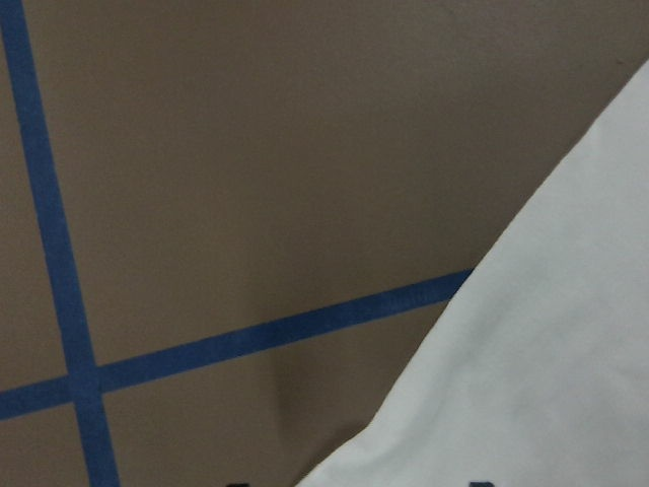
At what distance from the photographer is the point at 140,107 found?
189 millimetres

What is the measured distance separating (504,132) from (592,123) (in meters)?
0.04

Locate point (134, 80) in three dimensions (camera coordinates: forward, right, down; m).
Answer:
(0.191, -0.077, -0.067)

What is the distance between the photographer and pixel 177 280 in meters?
0.18

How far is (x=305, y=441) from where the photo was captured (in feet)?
0.58

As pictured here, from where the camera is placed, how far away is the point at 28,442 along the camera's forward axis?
167 mm

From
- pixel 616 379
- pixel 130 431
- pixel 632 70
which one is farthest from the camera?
pixel 632 70

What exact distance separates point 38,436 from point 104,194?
0.299ft

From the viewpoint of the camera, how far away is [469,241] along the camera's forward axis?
19.7cm

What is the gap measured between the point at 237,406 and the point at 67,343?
0.07 metres

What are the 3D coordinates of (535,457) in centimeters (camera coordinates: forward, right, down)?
(18.6, 8.3, 8.3)

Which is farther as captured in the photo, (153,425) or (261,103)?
(261,103)

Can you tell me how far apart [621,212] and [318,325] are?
141 mm

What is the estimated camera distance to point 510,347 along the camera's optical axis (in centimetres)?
19.1

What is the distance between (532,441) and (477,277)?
6.8 centimetres

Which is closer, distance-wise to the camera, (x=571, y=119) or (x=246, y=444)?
(x=246, y=444)

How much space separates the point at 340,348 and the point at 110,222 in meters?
0.10

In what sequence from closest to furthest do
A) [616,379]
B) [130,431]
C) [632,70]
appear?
[130,431] < [616,379] < [632,70]

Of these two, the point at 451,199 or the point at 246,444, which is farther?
the point at 451,199

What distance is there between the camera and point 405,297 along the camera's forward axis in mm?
190

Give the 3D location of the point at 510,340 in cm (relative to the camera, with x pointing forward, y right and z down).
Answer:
(19.2, 7.5, 3.8)

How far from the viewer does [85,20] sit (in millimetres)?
192

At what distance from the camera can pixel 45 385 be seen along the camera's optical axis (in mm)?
170
